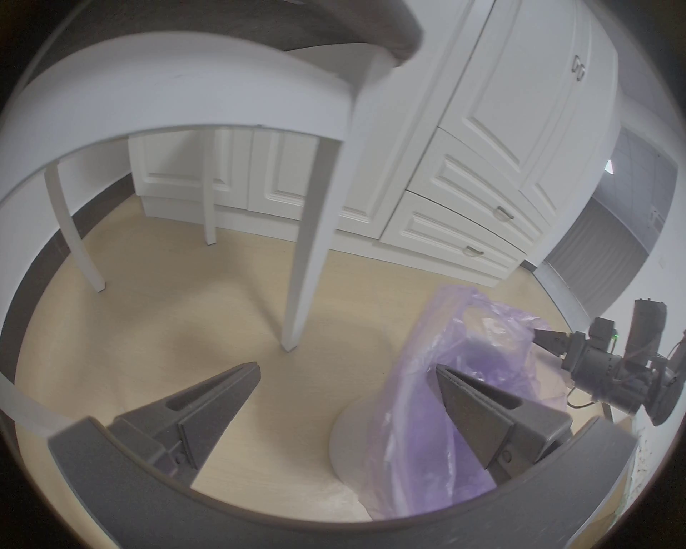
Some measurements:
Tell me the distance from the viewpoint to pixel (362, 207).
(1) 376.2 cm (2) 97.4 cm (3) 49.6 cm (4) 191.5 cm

3

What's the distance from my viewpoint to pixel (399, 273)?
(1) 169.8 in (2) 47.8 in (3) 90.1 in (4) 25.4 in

4

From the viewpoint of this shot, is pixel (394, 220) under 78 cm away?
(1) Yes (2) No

1

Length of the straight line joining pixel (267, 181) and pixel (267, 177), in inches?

0.5 in

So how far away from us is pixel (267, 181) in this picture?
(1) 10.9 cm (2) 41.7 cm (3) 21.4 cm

2

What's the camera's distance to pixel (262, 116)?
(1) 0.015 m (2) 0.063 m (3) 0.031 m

2

